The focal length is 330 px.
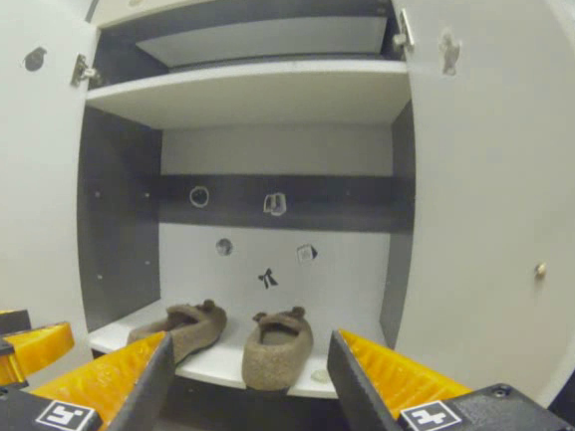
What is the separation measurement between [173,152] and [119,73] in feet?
0.792

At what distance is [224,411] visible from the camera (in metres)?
0.497

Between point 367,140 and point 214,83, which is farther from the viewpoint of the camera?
point 367,140

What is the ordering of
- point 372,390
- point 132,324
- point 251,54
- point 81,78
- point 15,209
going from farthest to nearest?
point 251,54 → point 132,324 → point 81,78 → point 15,209 → point 372,390

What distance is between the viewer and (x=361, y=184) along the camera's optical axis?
23.68 inches

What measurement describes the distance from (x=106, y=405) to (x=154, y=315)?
0.554 metres

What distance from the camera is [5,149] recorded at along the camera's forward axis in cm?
27.4

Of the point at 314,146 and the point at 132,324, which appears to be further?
the point at 314,146

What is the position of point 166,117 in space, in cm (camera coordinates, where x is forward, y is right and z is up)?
(56.5, -23.2, 21.8)

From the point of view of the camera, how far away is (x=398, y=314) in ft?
1.452

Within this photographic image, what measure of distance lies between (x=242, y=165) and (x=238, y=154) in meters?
0.028

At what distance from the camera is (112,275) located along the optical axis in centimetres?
50.9

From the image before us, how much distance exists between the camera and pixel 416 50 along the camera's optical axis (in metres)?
0.286

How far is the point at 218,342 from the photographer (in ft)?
1.566

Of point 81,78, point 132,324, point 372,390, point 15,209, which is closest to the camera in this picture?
point 372,390

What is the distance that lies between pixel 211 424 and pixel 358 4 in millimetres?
834

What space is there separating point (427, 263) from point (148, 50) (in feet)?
2.194

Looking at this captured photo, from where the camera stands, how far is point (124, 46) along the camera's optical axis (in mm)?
491

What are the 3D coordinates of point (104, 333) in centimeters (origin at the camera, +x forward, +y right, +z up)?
(44.1, -30.5, -23.4)

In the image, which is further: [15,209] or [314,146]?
[314,146]

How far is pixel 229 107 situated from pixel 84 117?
0.254 m

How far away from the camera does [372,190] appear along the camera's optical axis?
23.52 inches

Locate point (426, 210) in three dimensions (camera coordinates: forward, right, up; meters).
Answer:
(0.308, 0.144, 0.005)
